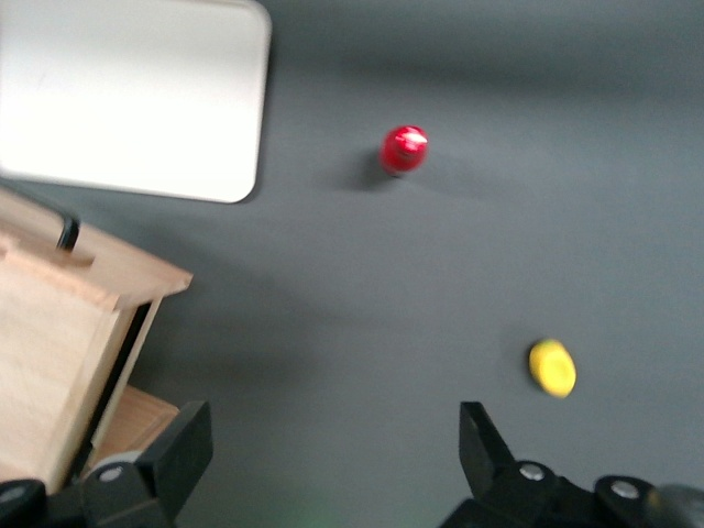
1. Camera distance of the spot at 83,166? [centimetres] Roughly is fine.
60 cm from the camera.
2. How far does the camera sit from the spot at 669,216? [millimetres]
It's roughly 617 mm from the lens.
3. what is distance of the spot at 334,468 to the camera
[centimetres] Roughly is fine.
Its depth is about 67 cm.
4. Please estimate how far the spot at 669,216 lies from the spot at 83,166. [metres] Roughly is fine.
Around 0.85 m, point to point.
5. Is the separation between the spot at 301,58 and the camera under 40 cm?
No.
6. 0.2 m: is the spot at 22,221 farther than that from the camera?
Yes.
